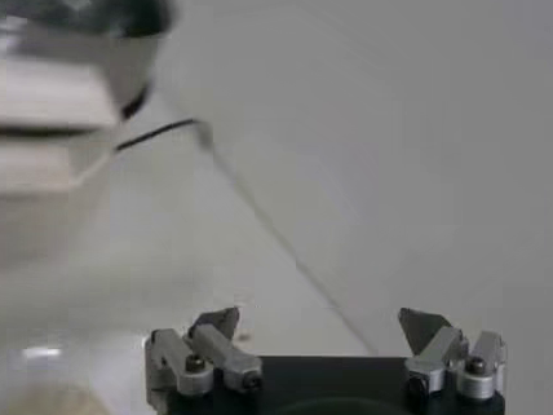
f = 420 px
Is the surface at (215, 299) further away from the camera than the surface at (238, 234)? Answer in JSON. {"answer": false}
Is the surface at (142, 366) further away from the camera than the surface at (358, 296)? Answer in JSON. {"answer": false}
Is the surface at (197, 224) further away from the camera than the surface at (12, 326)? Answer in JSON. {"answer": true}
The surface at (207, 180) is how far from the camera? Use millimeters. Answer in JSON. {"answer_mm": 554}
How far is the surface at (358, 296) away from the surface at (215, 299)? Use millimeters. Answer in JSON. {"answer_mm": 190}
